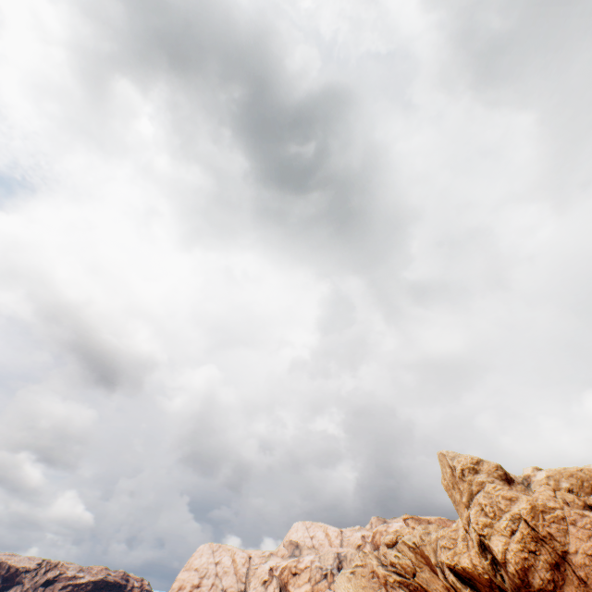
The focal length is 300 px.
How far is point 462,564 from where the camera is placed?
60188 millimetres

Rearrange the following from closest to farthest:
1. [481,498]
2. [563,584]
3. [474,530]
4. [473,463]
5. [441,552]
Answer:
[563,584] → [474,530] → [481,498] → [473,463] → [441,552]

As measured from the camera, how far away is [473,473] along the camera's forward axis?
58.4 metres

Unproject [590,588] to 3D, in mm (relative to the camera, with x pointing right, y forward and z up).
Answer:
(38288, 38469, -38048)

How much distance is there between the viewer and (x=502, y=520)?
156ft

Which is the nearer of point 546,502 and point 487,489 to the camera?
point 546,502

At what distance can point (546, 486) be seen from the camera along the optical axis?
5453cm

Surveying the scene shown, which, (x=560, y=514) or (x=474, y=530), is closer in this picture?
(x=560, y=514)

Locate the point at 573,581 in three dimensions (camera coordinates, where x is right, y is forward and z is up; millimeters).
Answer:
(37269, 39688, -38261)

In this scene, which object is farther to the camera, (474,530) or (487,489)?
(487,489)

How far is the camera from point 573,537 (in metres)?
41.7

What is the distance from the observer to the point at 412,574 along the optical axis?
7400 cm

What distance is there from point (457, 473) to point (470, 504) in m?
5.35

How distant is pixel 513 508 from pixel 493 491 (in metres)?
3.66

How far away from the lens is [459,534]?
65.7m

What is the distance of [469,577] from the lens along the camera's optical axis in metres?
59.4

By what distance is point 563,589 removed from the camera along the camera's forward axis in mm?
39750

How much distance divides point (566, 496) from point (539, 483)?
407 cm

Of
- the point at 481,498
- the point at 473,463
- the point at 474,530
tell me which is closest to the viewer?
the point at 474,530

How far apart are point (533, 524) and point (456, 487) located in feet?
67.1

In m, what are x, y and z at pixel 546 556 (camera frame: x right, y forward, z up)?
(35.40, 41.88, -36.84)

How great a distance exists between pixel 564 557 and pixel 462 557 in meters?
26.9

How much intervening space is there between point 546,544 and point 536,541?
40.8 inches
